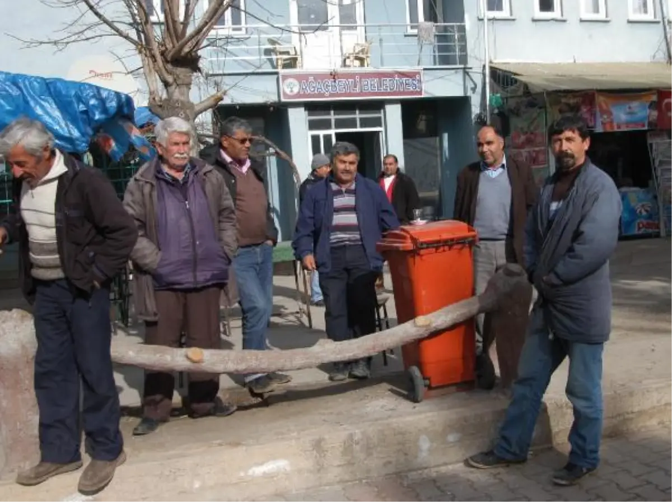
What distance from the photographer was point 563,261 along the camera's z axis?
3936mm

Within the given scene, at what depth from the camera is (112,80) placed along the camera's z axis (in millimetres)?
13711

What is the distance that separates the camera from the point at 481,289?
5574 millimetres

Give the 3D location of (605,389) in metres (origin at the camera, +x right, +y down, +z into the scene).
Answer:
(1.76, 0.91, 5.11)

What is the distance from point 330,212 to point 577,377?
7.17 ft

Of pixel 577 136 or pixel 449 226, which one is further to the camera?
pixel 449 226

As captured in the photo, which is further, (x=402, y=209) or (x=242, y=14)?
(x=242, y=14)

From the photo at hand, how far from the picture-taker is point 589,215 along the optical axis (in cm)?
389

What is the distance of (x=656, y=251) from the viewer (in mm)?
13469

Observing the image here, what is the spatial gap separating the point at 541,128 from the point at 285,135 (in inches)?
201

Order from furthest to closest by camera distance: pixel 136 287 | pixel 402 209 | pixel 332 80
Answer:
1. pixel 332 80
2. pixel 402 209
3. pixel 136 287

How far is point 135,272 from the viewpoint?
15.1 ft

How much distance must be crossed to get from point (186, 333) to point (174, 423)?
0.57 metres

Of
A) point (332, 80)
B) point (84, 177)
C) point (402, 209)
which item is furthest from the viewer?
point (332, 80)

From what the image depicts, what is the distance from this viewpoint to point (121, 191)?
10.9 metres

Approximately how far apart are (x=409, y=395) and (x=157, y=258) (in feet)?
5.94

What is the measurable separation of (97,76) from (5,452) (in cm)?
1079

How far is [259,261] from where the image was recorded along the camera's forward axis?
18.1ft

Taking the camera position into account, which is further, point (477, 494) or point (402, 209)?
point (402, 209)

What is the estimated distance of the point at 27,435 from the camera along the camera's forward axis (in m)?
4.02

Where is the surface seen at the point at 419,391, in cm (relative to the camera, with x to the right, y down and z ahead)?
(52, 87, 485)

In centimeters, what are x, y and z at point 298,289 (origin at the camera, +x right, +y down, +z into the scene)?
(-42, 43, 872)

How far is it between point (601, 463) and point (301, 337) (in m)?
3.58
